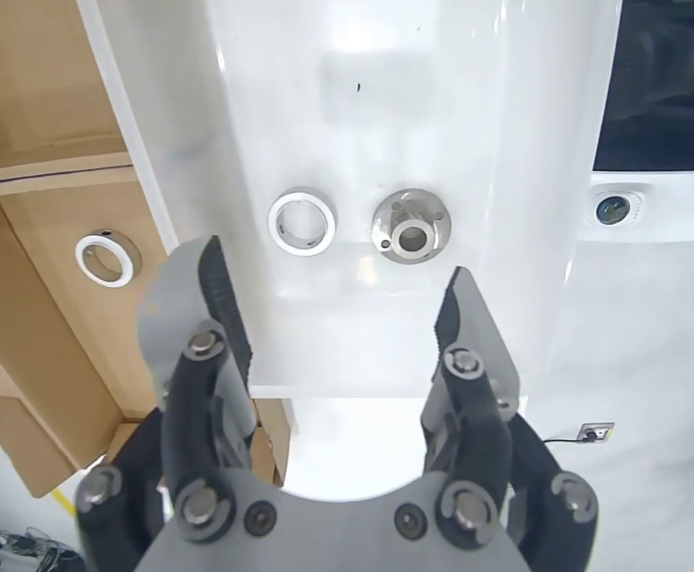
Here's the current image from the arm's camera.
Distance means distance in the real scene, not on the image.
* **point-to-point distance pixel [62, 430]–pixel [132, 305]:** 0.17 m
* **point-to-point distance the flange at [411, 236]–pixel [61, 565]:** 3.91 m
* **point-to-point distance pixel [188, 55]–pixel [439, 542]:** 0.24 m
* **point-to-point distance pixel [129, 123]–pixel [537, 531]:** 0.19 m
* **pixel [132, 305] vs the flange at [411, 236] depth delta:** 0.08 m
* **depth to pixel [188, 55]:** 0.19 m
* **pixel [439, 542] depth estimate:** 0.06 m
